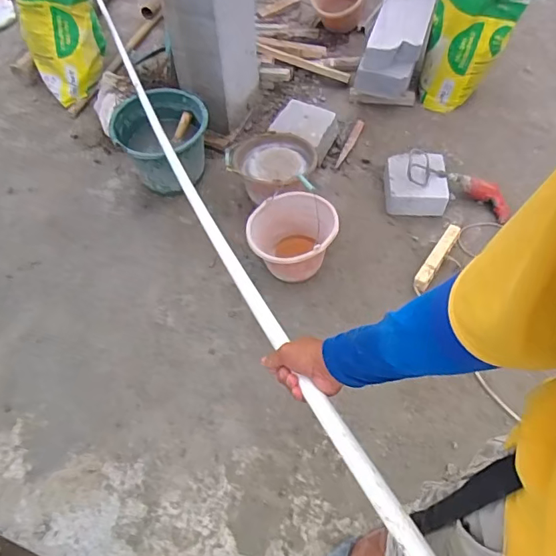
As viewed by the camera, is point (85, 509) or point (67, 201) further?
point (67, 201)

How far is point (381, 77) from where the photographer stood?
1.89 meters

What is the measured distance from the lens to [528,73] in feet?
7.05

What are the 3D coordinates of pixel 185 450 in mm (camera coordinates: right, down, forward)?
(-256, 477, 1334)

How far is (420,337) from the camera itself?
474 mm

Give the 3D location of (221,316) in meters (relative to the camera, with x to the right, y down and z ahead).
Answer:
(-0.182, 0.124, 1.557)

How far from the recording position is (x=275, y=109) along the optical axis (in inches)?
81.17

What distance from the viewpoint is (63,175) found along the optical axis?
75.94 inches

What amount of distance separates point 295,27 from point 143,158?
1.19m

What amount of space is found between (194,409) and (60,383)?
0.42 m

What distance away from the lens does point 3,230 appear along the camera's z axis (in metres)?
1.78

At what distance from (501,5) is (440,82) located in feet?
1.03

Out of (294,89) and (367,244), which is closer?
(367,244)

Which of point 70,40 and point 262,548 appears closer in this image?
point 262,548

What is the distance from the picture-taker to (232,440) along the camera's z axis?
4.429 ft

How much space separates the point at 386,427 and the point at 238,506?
17.71 inches

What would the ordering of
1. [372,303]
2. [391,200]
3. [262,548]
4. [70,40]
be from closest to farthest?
[262,548]
[372,303]
[391,200]
[70,40]

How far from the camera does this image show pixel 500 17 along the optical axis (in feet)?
5.78

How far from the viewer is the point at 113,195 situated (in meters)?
1.85

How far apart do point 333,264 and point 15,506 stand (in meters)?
1.14

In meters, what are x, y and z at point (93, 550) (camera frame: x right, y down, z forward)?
(-0.460, 0.681, 1.208)

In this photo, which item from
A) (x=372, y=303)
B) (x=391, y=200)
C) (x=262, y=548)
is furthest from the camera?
(x=391, y=200)

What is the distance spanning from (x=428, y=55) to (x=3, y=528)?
2143 mm
